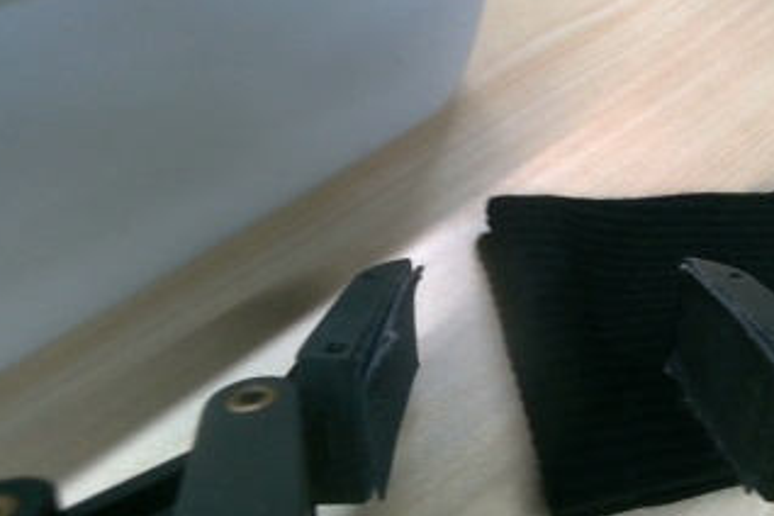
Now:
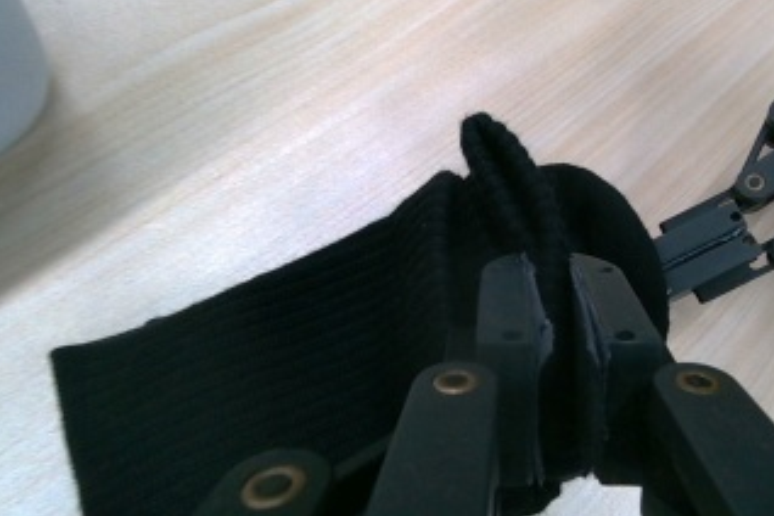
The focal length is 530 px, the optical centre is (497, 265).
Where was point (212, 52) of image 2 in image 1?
[561, 46]
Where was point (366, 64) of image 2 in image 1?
[681, 59]
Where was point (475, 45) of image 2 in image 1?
[770, 45]
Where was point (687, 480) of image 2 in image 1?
on the gripper
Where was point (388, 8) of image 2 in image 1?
[691, 15]
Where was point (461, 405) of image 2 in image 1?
on the gripper
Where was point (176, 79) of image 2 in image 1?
[536, 66]
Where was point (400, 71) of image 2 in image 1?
[710, 66]
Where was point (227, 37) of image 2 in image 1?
[570, 36]
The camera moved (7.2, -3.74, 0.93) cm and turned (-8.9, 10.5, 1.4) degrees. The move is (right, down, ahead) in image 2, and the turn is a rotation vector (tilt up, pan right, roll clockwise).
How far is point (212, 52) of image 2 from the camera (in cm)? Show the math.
In image 1: (561, 46)
Lens distortion: small
With the camera's turn undone = (561, 46) rotated by (8.9, -10.5, -1.4) degrees = (458, -57)
Shift in x = 458 - 212 = 246 px
Pixels from centre = 458 - 497 = -39 px
Depth = (focal length * move right - pixels from centre * move ahead) / shift = (530 * 7.2 - (-39) * 0.93) / 246 = (3816 - (-36.27)) / 246 = 3852.27 / 246 = 15.7 cm
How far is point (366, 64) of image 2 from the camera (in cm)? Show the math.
In image 1: (681, 59)
Lens distortion: small
With the camera's turn undone = (681, 59) rotated by (8.9, -10.5, -1.4) degrees = (581, -34)
Shift in x = 581 - 366 = 215 px
Pixels from centre = 581 - 497 = 84 px
Depth = (focal length * move right - pixels from centre * move ahead) / shift = (530 * 7.2 - 84 * 0.93) / 215 = (3816 - 78.12) / 215 = 3737.88 / 215 = 17.4 cm
